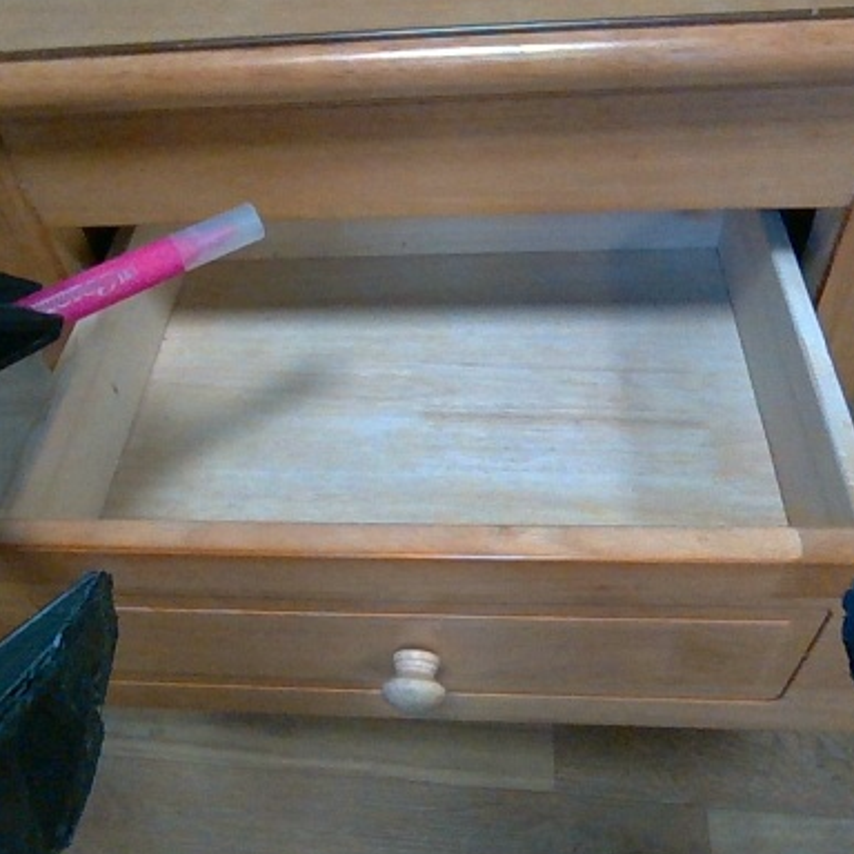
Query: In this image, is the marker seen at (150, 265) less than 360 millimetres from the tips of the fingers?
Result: Yes
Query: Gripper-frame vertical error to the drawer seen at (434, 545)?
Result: 117 millimetres down
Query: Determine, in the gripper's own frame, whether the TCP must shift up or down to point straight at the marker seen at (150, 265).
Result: Down
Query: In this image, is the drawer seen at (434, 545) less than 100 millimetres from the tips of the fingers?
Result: No
